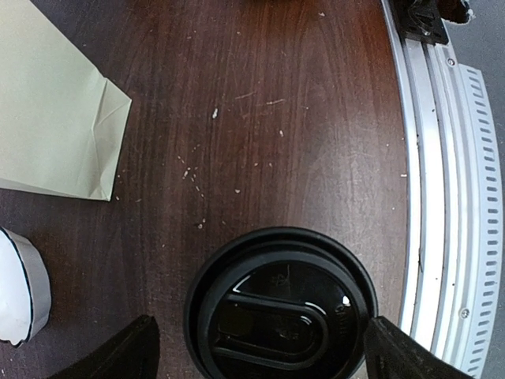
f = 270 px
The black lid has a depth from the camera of one hundred two millimetres.
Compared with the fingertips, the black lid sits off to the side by eight millimetres to the right.
